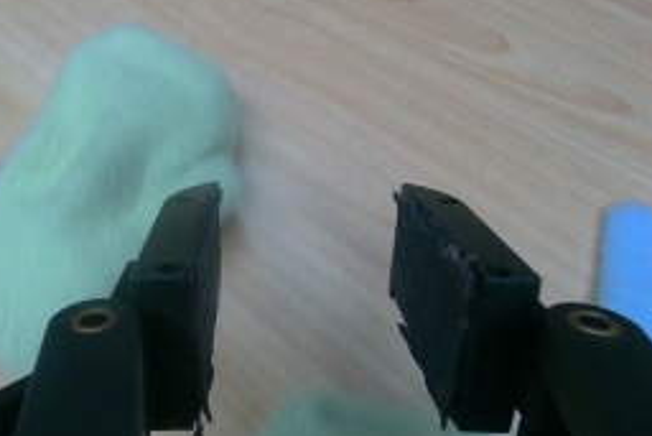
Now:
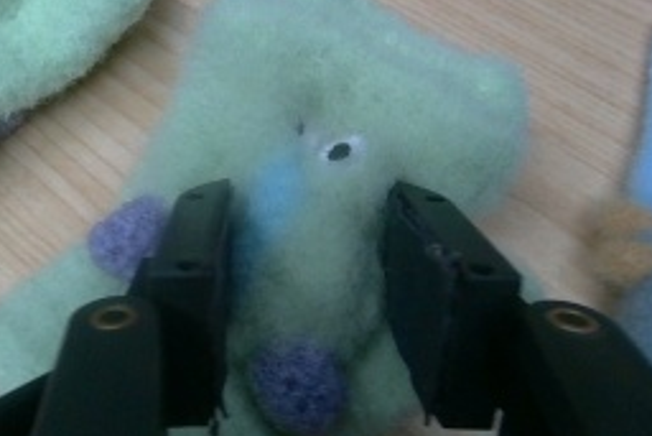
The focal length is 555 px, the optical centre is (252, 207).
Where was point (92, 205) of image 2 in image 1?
hidden
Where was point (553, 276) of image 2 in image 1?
hidden
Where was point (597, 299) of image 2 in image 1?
hidden
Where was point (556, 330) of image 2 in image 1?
on the gripper
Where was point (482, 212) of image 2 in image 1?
hidden
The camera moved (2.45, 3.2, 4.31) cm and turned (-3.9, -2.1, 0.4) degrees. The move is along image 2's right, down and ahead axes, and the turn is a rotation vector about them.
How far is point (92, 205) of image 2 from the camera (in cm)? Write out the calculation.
In image 1: hidden, so can't triangulate
Depth by eye ≈ 12.1 cm
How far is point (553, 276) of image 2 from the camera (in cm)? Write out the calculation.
In image 1: hidden, so can't triangulate
Depth by eye ≈ 11.1 cm
